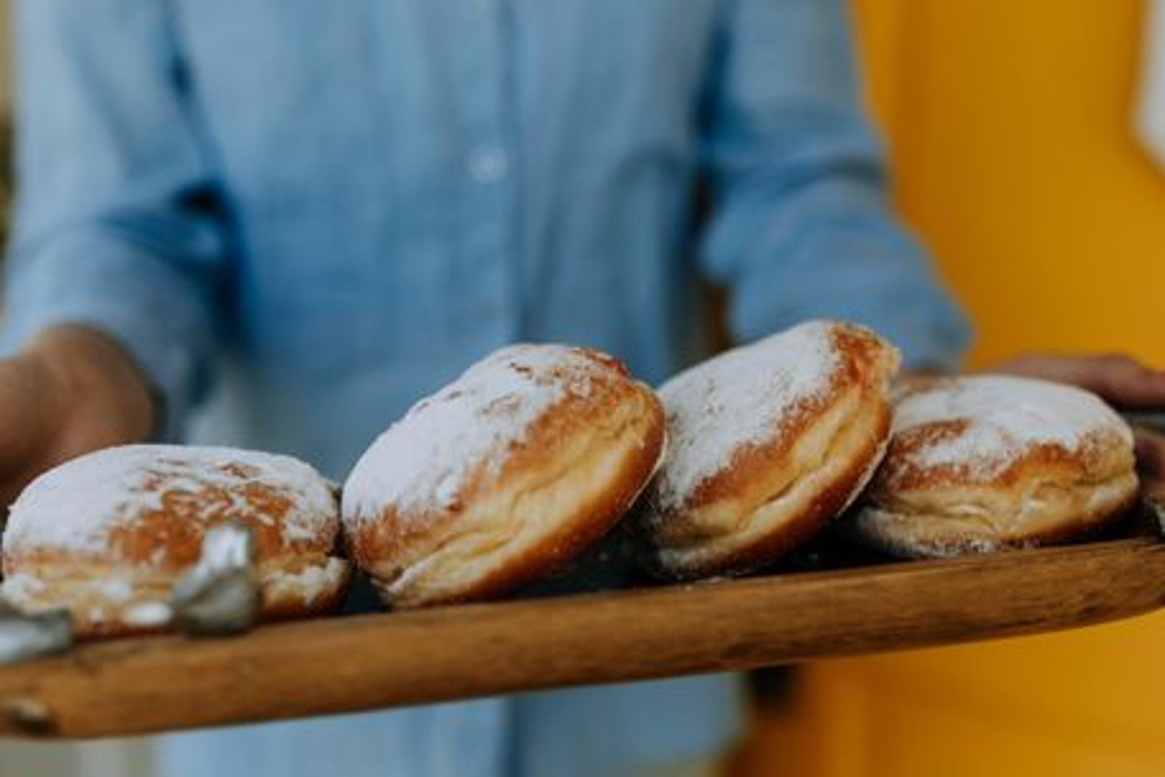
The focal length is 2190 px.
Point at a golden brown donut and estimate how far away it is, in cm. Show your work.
Pixel: (162, 530)
Edges: (3, 545), (338, 520)
Apparent size = √((338 - 3)² + (545 - 520)²) = 336 px
Physical size ≈ 9.0 cm
Depth = focal length × physical size / apparent size = 2190 × 9.0 / 336 = 58.7 cm
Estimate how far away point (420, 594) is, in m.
0.598
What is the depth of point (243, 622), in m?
0.543
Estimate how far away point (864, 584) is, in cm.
58.1
